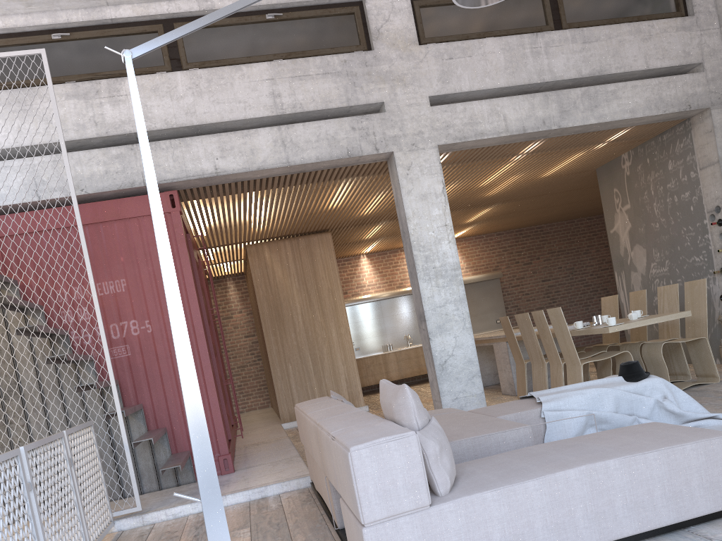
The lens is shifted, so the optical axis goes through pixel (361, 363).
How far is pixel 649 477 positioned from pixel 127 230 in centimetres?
558

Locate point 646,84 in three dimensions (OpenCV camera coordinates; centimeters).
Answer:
(346, -339, 751)

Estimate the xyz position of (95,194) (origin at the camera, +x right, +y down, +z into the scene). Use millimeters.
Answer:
(-2745, -1755, 6394)

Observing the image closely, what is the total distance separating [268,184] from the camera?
287 inches

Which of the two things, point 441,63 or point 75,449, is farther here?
point 441,63

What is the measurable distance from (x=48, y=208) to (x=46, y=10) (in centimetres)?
195

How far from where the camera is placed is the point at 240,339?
1436 centimetres

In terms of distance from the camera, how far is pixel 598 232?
632 inches

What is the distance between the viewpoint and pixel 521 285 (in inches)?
616

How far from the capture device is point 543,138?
7.60 metres

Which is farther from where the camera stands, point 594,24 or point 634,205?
point 634,205

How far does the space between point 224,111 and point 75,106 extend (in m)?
1.49

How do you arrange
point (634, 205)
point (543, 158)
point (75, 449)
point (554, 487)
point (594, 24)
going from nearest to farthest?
point (554, 487) < point (75, 449) < point (594, 24) < point (543, 158) < point (634, 205)

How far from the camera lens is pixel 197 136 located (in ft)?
21.5

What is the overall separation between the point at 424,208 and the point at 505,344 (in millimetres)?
2917

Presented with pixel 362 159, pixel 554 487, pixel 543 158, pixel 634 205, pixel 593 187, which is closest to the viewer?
pixel 554 487

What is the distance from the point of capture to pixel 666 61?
7563mm

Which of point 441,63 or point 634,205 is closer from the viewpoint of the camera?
point 441,63

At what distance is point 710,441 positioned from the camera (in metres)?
3.10

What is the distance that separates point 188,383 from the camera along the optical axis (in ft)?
9.27

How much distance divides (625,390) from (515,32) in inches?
184

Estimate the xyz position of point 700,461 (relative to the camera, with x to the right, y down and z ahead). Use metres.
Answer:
(1.69, 0.49, 3.08)

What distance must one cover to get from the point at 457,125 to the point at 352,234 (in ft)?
16.2
